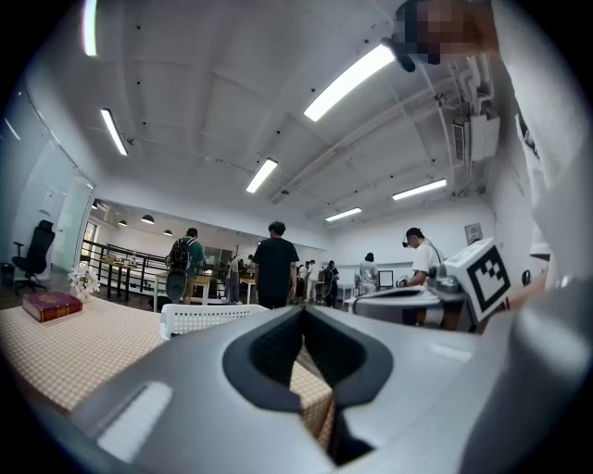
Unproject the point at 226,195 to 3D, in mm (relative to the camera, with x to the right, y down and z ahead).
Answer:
(-2060, -1177, 3632)

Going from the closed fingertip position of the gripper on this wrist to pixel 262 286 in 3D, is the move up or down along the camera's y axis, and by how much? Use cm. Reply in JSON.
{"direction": "down", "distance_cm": 54.3}

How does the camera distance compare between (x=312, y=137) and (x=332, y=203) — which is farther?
(x=332, y=203)

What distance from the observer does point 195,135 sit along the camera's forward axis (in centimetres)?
219.5

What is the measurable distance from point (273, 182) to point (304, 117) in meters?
2.028

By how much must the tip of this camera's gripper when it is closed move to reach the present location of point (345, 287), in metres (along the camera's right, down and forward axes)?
(1.558, 1.666, 4.373)

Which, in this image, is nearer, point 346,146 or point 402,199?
point 346,146

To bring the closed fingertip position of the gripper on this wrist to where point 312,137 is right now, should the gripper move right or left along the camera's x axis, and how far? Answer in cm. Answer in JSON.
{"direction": "right", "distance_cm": 25.2}

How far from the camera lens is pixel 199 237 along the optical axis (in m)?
5.280

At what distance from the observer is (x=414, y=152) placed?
2072mm

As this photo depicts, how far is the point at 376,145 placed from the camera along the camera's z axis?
219.8 centimetres

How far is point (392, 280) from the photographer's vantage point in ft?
10.729

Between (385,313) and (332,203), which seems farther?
(332,203)

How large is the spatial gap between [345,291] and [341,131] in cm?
453.6

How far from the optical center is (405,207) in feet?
12.155

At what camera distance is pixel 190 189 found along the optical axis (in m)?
3.045

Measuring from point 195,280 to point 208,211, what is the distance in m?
1.974

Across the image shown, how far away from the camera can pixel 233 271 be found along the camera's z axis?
312.3 centimetres

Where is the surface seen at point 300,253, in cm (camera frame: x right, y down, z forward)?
(6.6, 67.2, 577.0)

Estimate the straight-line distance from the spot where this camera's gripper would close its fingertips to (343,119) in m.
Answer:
2.802

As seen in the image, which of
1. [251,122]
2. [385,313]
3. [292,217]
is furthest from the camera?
[292,217]

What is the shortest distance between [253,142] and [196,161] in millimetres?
1752

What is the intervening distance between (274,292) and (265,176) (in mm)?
1973

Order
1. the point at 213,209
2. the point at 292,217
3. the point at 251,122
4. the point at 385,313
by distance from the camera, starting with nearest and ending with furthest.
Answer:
the point at 385,313 → the point at 251,122 → the point at 213,209 → the point at 292,217

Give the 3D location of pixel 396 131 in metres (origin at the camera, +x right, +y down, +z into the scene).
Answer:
(1.708, -1.860, 1.821)

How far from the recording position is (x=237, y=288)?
315.1 cm

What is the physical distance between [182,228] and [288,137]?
19.096ft
